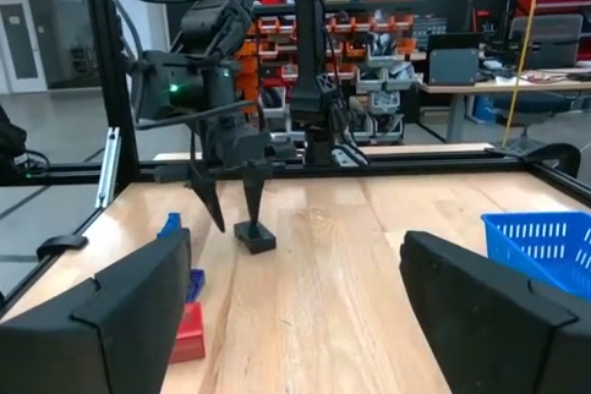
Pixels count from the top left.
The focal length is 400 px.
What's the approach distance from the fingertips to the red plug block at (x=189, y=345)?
164 mm.
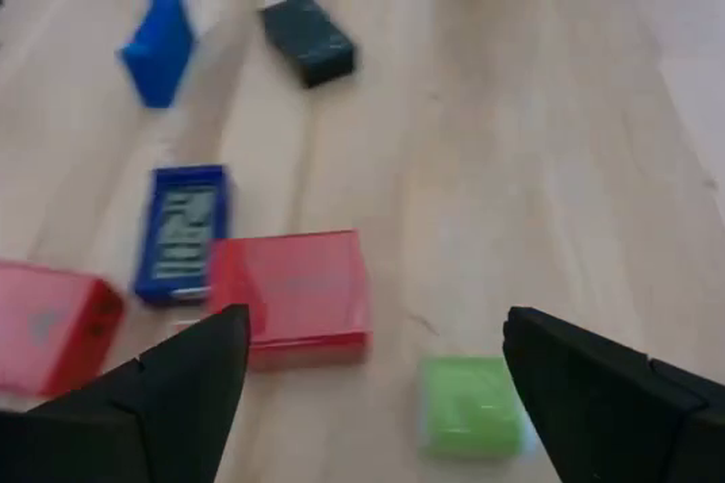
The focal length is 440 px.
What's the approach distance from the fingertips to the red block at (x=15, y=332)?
32 mm.
